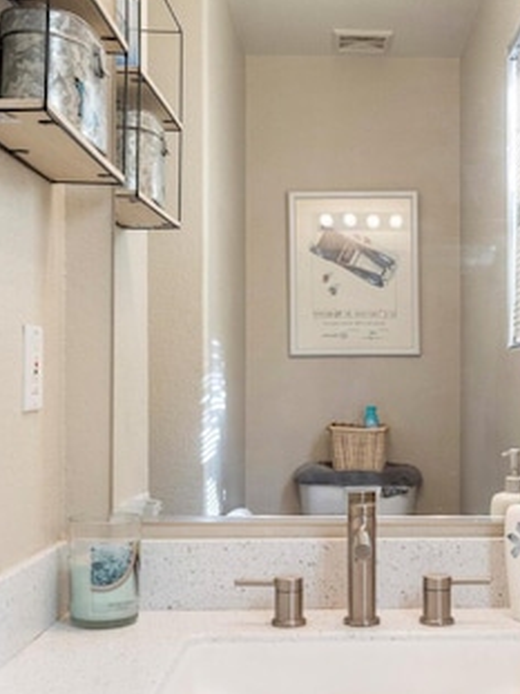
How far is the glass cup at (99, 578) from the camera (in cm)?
125.9
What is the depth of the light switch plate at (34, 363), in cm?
120.9
